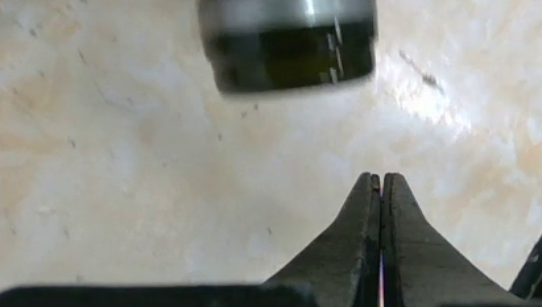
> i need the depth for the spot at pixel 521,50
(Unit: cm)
Roughly 24 centimetres from the viewpoint.
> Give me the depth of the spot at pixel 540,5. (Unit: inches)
9 inches, roughly.
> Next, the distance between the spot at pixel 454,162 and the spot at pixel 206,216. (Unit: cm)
It's about 11 centimetres.
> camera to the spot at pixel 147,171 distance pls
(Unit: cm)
Roughly 23 centimetres from the viewpoint.
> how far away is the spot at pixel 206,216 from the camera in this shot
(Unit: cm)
Close to 24 centimetres.
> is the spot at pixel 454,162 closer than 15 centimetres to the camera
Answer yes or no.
No
